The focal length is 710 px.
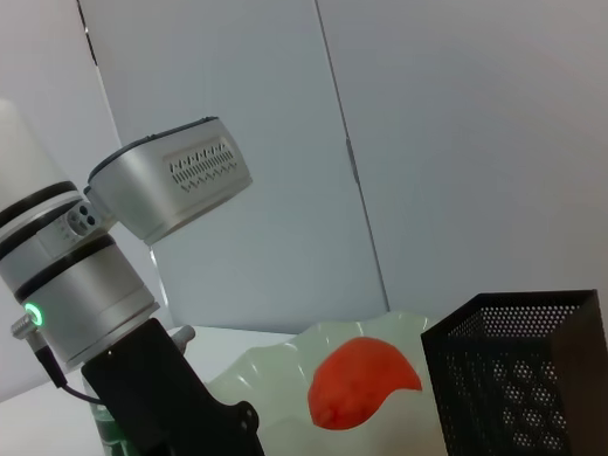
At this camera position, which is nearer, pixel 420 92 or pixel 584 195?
pixel 584 195

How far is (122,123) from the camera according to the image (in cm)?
99.3

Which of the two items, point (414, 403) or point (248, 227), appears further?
point (248, 227)

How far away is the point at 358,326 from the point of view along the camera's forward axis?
625 mm

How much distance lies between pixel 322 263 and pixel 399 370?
0.312 meters

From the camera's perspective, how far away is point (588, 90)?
1.766 feet

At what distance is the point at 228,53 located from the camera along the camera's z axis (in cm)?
80.7

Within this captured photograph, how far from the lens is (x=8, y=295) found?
888mm

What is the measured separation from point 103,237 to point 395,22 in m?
0.386

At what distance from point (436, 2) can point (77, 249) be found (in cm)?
39.7

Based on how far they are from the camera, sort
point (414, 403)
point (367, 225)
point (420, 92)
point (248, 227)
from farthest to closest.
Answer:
point (248, 227) > point (367, 225) > point (420, 92) > point (414, 403)

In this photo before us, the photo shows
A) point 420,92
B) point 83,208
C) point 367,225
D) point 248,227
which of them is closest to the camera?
point 83,208

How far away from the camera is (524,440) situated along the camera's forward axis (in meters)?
0.358

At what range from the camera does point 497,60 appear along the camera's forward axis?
0.584 meters

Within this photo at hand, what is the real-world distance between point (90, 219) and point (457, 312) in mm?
209

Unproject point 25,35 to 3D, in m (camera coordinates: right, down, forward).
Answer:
(-0.359, -0.248, 0.928)

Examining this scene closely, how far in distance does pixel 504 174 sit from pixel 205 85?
39.8cm

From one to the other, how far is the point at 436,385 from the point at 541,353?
64mm

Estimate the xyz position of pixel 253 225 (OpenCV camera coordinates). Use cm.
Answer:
(-6.2, -0.4, 86.5)

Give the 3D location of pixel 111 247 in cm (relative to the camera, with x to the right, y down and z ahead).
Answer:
(-10.0, 1.0, 36.9)

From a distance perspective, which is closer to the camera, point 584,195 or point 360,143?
point 584,195

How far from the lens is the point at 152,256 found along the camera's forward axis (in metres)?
1.032

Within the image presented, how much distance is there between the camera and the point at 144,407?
0.346 metres
